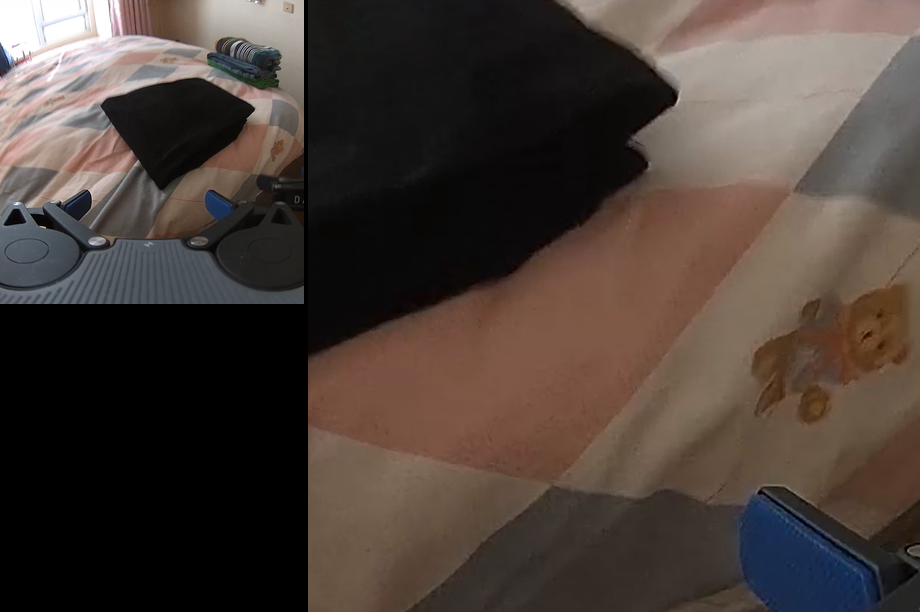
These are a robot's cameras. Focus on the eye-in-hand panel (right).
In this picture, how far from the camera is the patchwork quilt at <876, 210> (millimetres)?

Around 339 millimetres

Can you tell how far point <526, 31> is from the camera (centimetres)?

Around 34.3 centimetres

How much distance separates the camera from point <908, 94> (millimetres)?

Around 375 millimetres

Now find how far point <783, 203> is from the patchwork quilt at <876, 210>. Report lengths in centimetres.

Around 4.0 centimetres

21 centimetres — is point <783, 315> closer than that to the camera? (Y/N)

N

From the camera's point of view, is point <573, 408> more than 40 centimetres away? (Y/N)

N

